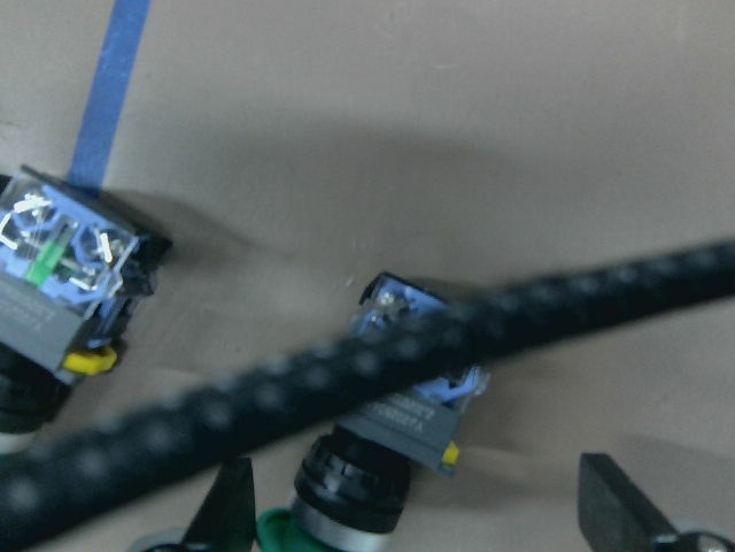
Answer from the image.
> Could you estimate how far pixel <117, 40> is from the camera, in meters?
0.159m
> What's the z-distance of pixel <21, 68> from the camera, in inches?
6.2in
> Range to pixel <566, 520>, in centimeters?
16.5cm
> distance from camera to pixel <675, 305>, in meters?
0.164m
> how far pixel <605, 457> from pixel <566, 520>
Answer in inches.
1.5in
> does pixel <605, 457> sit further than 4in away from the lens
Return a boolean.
true
